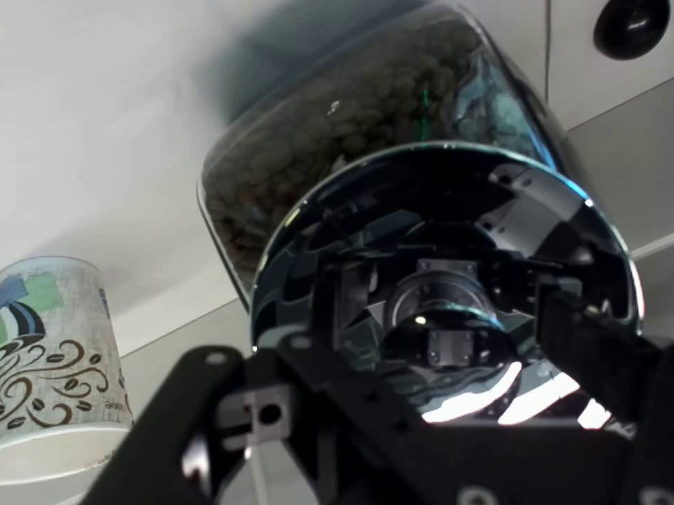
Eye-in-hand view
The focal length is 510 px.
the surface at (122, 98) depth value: 240 millimeters
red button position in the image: Not in frame
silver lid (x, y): (385, 186)
